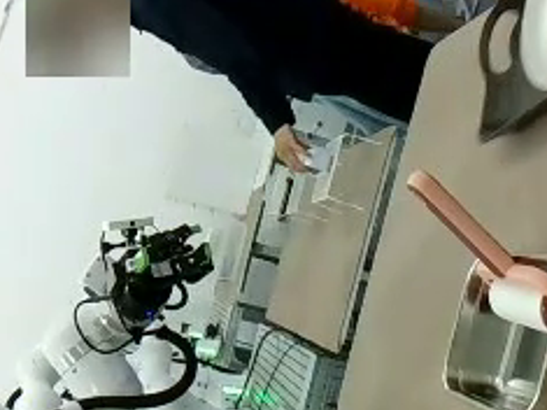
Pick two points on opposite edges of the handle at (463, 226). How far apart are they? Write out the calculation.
True size ≈ 11.0 cm
Endpoints: (411, 174), (509, 271)
Apparent size = √((509 − 411)² + (271 − 174)²) = 138 px
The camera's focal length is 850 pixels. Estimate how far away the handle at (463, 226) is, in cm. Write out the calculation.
Distance = focal length × true size / apparent size = 850 × 11.0 / 138 = 67.8 cm
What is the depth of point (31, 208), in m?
3.801
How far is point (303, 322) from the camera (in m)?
2.431
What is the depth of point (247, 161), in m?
4.154
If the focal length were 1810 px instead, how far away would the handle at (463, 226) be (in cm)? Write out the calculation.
Distance = focal length × true size / apparent size = 1810 × 11.0 / 138 = 144.3 cm
